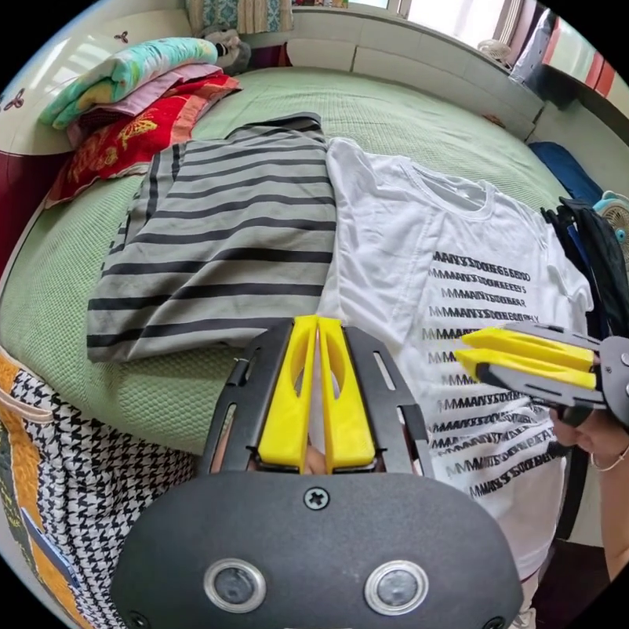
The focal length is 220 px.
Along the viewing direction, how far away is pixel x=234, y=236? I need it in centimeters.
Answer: The camera sees pixel x=234, y=236 at a depth of 20.8 centimetres.
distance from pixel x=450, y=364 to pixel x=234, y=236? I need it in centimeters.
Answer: In the real scene, pixel x=450, y=364 and pixel x=234, y=236 are separated by 26.5 centimetres, point to point.
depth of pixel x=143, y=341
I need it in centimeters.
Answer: The range from the camera to pixel x=143, y=341 is 18.0 centimetres.
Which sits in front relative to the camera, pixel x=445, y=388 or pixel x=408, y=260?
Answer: Of pixel x=445, y=388 and pixel x=408, y=260, the lower depth value goes to pixel x=445, y=388.
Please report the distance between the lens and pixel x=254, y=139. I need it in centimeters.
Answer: Looking through the camera, pixel x=254, y=139 is about 27.7 centimetres away.
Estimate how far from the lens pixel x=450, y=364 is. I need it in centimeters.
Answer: The scene depth at pixel x=450, y=364 is 21.1 centimetres.
